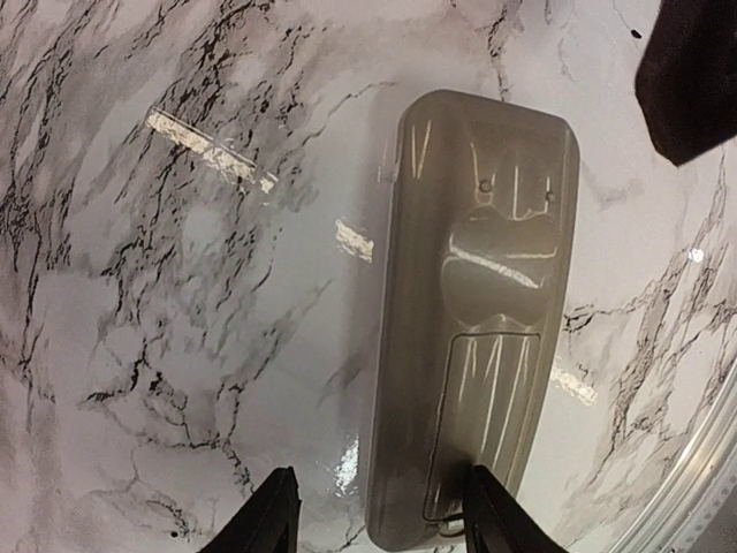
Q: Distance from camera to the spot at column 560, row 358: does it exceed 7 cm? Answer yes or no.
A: Yes
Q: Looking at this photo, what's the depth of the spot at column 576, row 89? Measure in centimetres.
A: Around 10.3 cm
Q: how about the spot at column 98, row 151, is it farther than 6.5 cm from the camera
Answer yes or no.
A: Yes
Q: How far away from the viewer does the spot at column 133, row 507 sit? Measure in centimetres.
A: Around 10.1 cm
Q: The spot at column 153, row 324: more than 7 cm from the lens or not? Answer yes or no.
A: Yes
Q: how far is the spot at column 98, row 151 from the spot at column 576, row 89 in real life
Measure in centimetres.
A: Around 14.2 cm
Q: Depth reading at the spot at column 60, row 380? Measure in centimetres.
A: Around 9.0 cm
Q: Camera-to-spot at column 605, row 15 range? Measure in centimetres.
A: Around 10.0 cm
